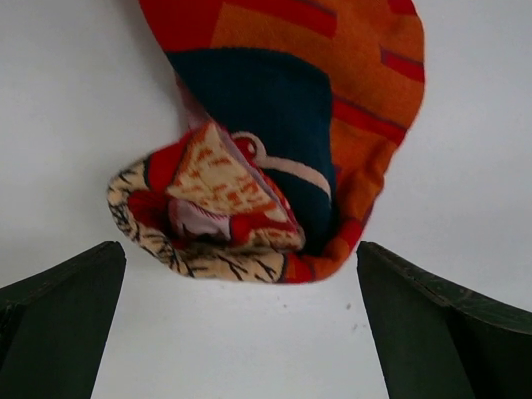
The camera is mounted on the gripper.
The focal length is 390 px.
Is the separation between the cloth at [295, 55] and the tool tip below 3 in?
no

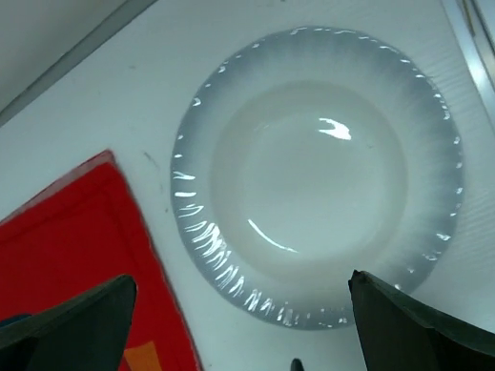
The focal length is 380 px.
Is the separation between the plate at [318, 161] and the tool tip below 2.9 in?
no

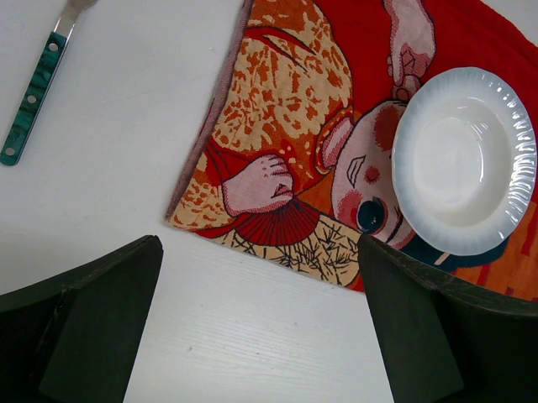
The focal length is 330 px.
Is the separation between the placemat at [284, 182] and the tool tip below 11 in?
yes

